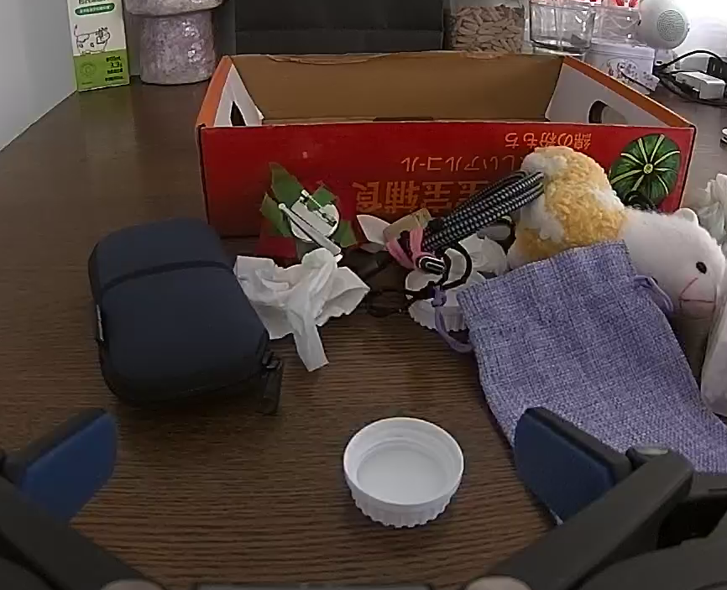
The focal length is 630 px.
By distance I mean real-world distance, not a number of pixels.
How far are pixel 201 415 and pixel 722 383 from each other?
227mm

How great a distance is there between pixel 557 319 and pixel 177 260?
18.2 centimetres

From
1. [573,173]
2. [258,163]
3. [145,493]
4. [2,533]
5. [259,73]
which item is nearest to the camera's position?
[2,533]

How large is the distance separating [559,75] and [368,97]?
0.629 ft

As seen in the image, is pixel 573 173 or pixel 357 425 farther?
pixel 573 173

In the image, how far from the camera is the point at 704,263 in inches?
11.42

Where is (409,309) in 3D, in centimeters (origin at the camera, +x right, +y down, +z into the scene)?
(2.3, 0.7, 31.2)

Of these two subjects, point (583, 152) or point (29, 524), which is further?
point (583, 152)

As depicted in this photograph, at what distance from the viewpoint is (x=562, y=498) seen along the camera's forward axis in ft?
0.374

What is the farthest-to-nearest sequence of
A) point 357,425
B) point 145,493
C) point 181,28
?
point 181,28
point 357,425
point 145,493

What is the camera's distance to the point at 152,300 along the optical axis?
267 mm

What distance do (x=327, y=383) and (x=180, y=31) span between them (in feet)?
1.993

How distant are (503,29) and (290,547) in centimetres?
71.1

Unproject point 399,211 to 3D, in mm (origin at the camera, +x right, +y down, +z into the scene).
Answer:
(22, -52, 386)

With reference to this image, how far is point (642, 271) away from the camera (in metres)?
0.294

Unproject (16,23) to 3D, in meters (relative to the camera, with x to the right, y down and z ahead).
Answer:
(-0.516, -0.404, 0.770)

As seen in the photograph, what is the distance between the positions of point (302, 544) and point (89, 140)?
0.492 meters

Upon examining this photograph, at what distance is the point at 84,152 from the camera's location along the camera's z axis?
533mm

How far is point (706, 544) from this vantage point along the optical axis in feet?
0.215

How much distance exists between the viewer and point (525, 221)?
1.023 ft

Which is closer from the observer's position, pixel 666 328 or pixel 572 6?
pixel 666 328

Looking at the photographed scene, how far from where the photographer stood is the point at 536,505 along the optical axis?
0.714 ft

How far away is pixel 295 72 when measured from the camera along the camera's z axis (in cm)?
55.0
